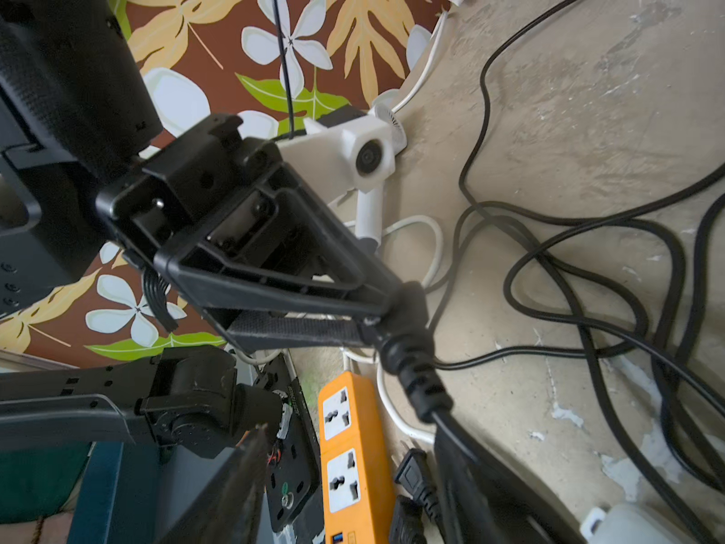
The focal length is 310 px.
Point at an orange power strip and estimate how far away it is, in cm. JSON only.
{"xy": [356, 477], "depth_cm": 23.3}
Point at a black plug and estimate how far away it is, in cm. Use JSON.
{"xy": [411, 511], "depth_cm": 20.3}
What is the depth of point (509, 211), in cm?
26.4
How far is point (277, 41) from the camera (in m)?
0.490
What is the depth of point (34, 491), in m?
0.957
